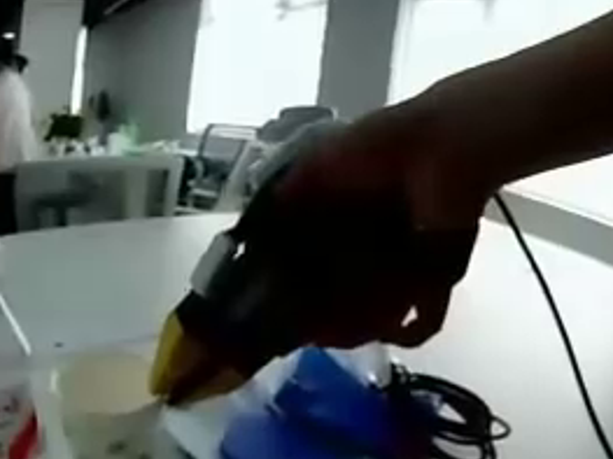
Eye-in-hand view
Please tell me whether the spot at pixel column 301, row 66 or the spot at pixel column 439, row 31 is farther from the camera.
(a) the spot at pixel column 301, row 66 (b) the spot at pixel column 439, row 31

(a) the spot at pixel column 301, row 66

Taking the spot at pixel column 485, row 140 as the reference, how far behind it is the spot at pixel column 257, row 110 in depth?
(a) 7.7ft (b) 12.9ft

(b) 12.9ft

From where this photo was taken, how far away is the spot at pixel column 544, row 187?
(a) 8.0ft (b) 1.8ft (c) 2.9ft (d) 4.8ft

(a) 8.0ft

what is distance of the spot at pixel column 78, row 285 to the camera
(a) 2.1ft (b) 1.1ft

(a) 2.1ft

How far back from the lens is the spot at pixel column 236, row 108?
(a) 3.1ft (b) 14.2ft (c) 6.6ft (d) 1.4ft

(b) 14.2ft

